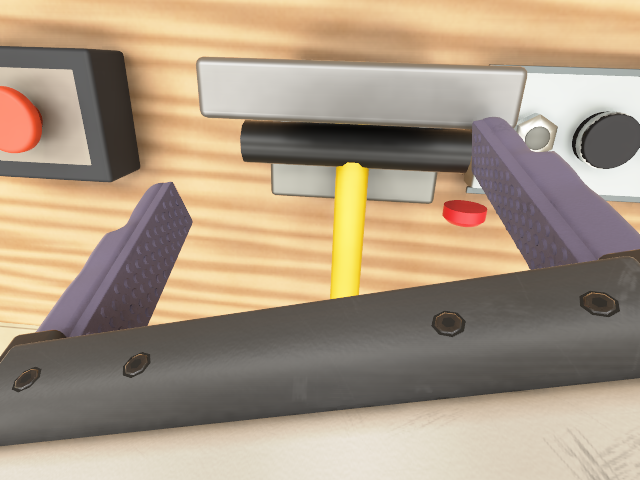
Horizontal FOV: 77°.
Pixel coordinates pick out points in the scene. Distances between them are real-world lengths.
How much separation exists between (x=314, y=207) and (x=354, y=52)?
14.8cm

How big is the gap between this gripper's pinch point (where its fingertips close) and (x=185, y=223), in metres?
0.056

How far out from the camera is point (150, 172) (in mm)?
411

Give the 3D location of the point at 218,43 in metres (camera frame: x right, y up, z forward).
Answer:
(-0.090, 0.175, 0.356)

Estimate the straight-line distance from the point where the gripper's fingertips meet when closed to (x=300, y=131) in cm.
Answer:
11.1

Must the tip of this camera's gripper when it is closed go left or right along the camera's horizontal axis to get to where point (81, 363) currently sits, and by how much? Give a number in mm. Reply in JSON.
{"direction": "left", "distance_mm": 41}

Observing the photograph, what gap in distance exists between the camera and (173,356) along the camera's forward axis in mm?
66

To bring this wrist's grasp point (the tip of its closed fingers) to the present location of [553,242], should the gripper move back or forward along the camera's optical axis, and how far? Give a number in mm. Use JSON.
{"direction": "back", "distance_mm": 61}

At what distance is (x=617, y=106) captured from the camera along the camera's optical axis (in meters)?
0.319

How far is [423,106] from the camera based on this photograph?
145 mm

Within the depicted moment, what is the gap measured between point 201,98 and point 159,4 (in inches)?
10.43

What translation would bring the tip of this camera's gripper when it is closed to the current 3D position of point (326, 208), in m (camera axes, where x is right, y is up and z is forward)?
(0.007, 0.008, 0.257)

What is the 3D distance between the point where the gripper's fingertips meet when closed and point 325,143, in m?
0.105

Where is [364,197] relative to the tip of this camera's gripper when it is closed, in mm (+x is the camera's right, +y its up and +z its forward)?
(30, 4, 119)

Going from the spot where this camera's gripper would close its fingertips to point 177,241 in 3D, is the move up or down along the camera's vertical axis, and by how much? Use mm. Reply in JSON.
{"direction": "down", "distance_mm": 25}

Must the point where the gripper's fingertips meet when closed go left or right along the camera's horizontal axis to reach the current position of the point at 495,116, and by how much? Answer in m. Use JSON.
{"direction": "right", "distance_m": 0.063}

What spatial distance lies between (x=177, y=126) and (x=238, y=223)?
11.2cm

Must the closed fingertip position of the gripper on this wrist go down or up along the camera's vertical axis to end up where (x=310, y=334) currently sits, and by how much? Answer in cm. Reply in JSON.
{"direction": "down", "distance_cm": 3.9}

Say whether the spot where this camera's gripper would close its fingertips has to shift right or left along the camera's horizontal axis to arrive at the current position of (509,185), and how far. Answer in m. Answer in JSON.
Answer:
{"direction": "right", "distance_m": 0.053}

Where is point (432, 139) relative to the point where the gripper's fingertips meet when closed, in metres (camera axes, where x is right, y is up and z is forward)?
(0.069, 0.037, 0.095)
